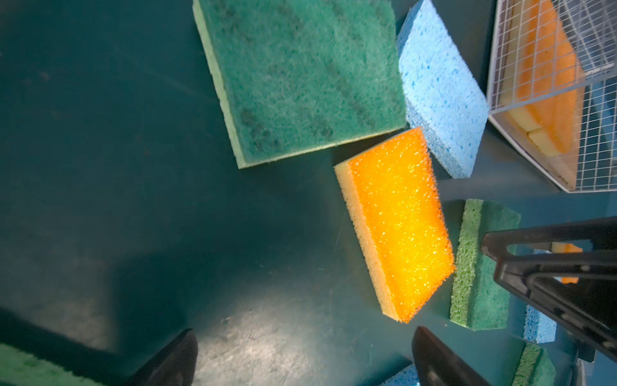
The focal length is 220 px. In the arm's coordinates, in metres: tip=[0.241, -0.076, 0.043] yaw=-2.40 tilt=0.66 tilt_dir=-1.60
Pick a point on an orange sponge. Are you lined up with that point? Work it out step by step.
Orange sponge: at (386, 180)
Where the gripper would land if lowered vertically: (278, 297)
Gap right in the picture: about 0.063 m
Gap up in the picture: about 0.063 m
Picture right, in the arm's axes = (cos(yaw), sin(yaw)) = (cos(-2.40), sin(-2.40)) = (-0.737, -0.675)
Picture up, in the arm's axes = (-sin(yaw), cos(yaw)) = (0.675, -0.737)
Move = gap right * picture right + gap up * picture up = 0.063 * (-0.737, -0.675) + 0.063 * (0.675, -0.737) = (-0.004, -0.089) m
Goal = tip + move = (0.241, -0.076) + (-0.004, -0.089) = (0.237, -0.165) m
Distance to move = sqrt((-0.004)^2 + (-0.089)^2) = 0.089 m
Lined up (within 0.02 m)? 0.089 >= 0.02, so no
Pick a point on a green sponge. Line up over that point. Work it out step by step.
Green sponge: at (303, 60)
Where the gripper would land if lowered vertically: (278, 297)
Gap right in the picture: about 0.005 m
Gap up in the picture: about 0.115 m
Picture right, in the arm's axes = (cos(yaw), sin(yaw)) = (cos(-2.40), sin(-2.40)) = (-0.737, -0.675)
Picture up, in the arm's axes = (-sin(yaw), cos(yaw)) = (0.675, -0.737)
Move = gap right * picture right + gap up * picture up = 0.005 * (-0.737, -0.675) + 0.115 * (0.675, -0.737) = (0.074, -0.088) m
Goal = tip + move = (0.241, -0.076) + (0.074, -0.088) = (0.315, -0.164) m
Distance to move = sqrt(0.074^2 + (-0.088)^2) = 0.115 m
Already lined up (within 0.02 m)? 0.115 >= 0.02, so no
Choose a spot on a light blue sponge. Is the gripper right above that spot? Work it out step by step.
Light blue sponge: at (540, 326)
Where the gripper would land if lowered vertically: (278, 297)
Gap right in the picture: about 0.363 m
Gap up in the picture: about -0.103 m
Picture right, in the arm's axes = (cos(yaw), sin(yaw)) = (cos(-2.40), sin(-2.40)) = (-0.737, -0.675)
Picture up, in the arm's axes = (-sin(yaw), cos(yaw)) = (0.675, -0.737)
Move = gap right * picture right + gap up * picture up = 0.363 * (-0.737, -0.675) + (-0.103) * (0.675, -0.737) = (-0.337, -0.169) m
Goal = tip + move = (0.241, -0.076) + (-0.337, -0.169) = (-0.096, -0.245) m
Distance to move = sqrt((-0.337)^2 + (-0.169)^2) = 0.377 m
Lined up (within 0.02 m)? 0.377 >= 0.02, so no
